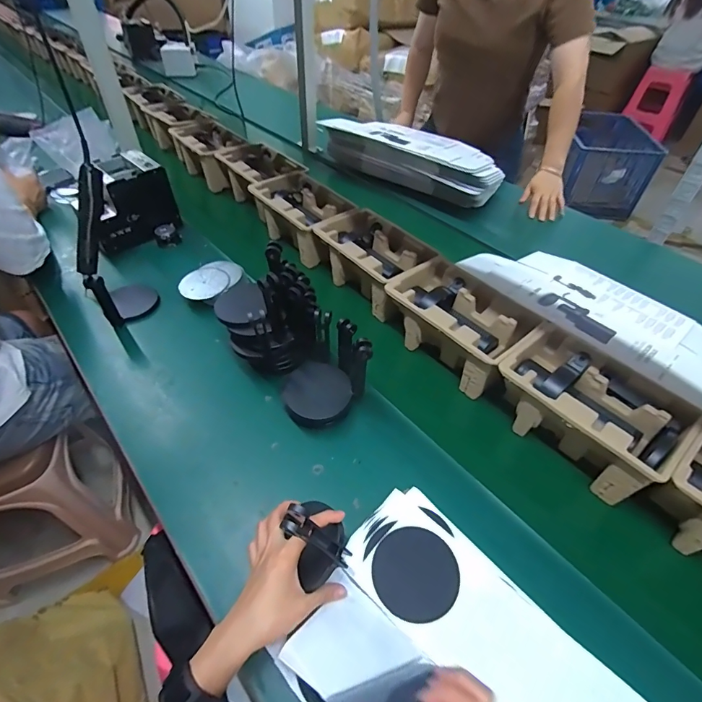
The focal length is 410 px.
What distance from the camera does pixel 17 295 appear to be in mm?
1269

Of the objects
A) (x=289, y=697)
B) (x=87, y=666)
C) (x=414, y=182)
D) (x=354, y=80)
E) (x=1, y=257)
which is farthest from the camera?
(x=354, y=80)

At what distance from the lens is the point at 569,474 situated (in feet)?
1.913

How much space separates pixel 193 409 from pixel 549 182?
1.055m

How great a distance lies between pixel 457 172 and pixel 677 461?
0.837 m

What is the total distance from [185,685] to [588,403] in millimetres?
540

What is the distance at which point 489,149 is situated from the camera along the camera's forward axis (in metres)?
1.298

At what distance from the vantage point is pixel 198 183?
1217mm

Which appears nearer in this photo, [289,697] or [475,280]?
[289,697]

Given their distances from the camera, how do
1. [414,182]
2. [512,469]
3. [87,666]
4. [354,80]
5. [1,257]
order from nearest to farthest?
[512,469], [1,257], [87,666], [414,182], [354,80]

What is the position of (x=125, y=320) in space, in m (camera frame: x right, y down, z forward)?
(-0.412, -0.056, 0.743)

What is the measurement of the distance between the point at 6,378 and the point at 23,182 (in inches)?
19.17

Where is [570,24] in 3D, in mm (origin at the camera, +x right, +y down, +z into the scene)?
(546, -812, 1010)

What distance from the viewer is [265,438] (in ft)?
1.939

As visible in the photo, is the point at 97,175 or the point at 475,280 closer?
the point at 475,280

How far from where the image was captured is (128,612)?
101.7 centimetres

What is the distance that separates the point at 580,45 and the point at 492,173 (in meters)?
0.367

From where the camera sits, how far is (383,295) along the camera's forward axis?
72.6 centimetres

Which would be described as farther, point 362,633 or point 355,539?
point 355,539

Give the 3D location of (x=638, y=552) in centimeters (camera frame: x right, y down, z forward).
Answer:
(37.4, 26.2, 52.9)

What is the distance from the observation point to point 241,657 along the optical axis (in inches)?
14.64

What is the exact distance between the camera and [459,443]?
0.676 meters

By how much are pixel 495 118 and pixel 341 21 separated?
1585 millimetres
